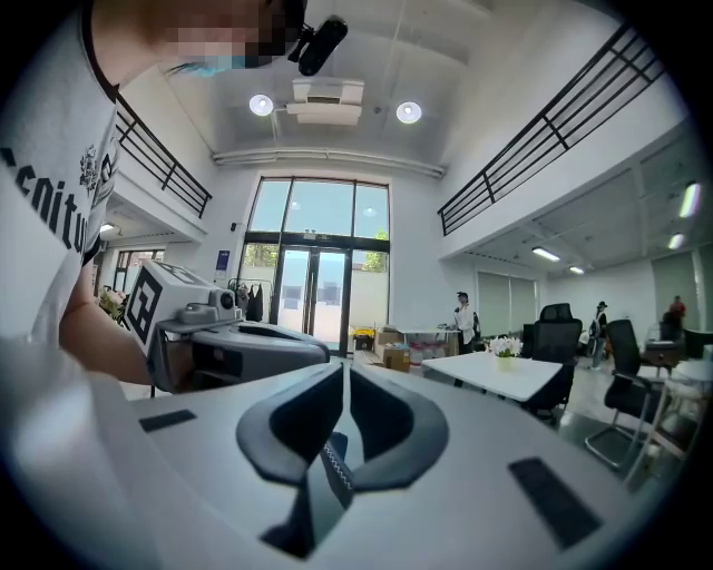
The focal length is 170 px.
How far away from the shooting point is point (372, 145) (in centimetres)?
367.4

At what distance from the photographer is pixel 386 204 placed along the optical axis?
4146 mm

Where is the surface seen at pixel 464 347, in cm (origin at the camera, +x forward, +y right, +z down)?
(292.1, 239.1, 133.1)

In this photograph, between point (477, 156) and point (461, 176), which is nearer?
point (477, 156)

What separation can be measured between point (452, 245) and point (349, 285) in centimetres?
249.2

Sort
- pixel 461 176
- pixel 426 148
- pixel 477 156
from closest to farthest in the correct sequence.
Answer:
pixel 477 156 → pixel 461 176 → pixel 426 148

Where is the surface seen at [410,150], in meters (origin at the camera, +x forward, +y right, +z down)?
(3.803, 1.752, -3.718)

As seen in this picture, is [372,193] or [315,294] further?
[372,193]

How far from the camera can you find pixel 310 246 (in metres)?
3.771

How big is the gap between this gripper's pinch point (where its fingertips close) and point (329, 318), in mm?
3643

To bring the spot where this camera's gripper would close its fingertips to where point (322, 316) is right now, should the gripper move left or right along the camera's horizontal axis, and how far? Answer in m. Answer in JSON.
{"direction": "left", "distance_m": 0.556}

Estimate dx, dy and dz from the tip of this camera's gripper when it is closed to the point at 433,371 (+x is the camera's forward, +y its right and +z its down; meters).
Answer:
(2.642, 1.631, 1.610)

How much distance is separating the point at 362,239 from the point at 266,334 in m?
3.932

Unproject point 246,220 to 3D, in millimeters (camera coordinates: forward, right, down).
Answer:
(3500, -2403, -1489)

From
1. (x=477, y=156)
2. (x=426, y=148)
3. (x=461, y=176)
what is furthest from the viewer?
(x=426, y=148)

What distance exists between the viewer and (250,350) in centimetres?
9.1

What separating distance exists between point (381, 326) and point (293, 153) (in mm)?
4692

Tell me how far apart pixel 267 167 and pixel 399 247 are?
3.911m

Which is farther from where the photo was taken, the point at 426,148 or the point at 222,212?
the point at 426,148

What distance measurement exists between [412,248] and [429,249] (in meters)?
0.450

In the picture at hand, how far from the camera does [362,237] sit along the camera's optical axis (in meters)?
3.922

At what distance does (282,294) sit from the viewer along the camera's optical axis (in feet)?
11.839

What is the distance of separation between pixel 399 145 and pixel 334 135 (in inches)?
70.87

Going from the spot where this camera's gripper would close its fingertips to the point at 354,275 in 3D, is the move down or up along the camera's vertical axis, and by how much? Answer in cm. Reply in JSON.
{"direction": "up", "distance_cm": 23.6}

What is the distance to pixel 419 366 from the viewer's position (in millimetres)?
2667

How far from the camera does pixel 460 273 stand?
3.774 meters

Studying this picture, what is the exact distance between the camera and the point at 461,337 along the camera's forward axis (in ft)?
9.749
